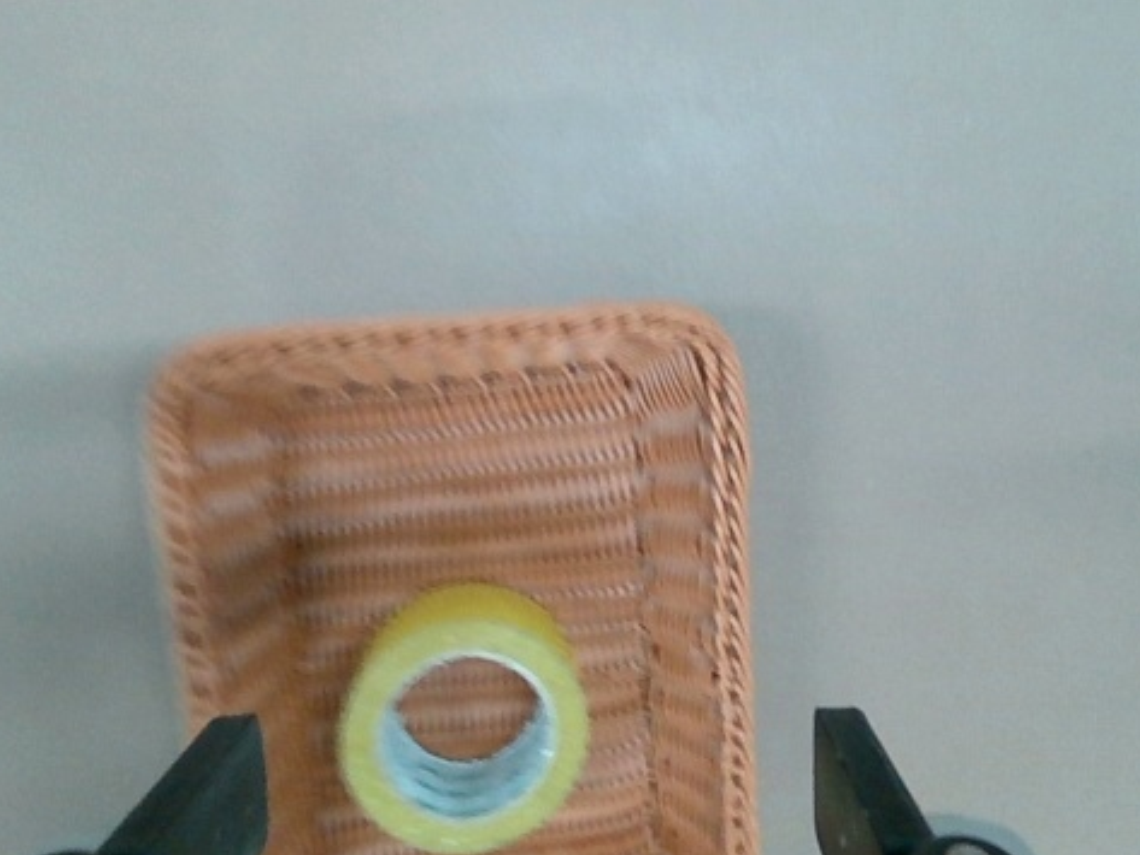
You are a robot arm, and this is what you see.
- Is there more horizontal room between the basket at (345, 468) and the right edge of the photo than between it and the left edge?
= yes
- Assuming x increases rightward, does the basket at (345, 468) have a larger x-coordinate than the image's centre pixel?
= no
